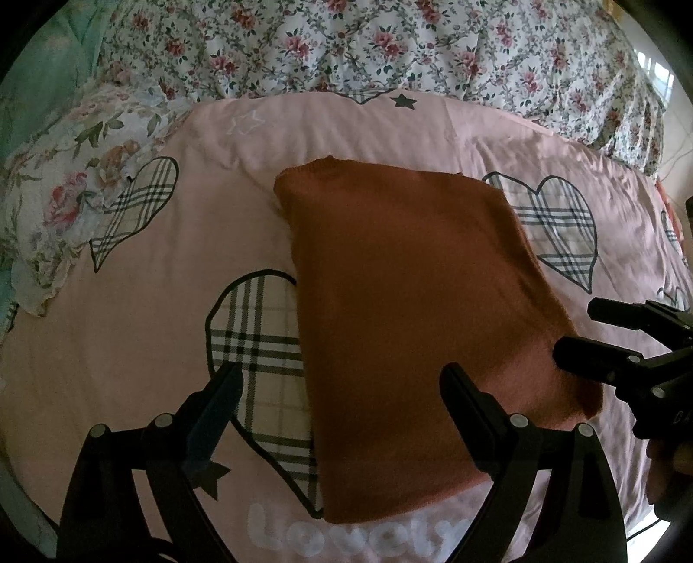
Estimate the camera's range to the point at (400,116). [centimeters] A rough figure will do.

32 centimeters.

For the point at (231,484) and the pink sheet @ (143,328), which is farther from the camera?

The pink sheet @ (143,328).

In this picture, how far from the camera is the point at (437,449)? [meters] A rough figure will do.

0.14 meters.

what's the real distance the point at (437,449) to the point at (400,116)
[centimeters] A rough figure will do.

40 centimeters.

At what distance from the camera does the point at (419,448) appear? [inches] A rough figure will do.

5 inches.

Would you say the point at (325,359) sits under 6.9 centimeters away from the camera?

No.

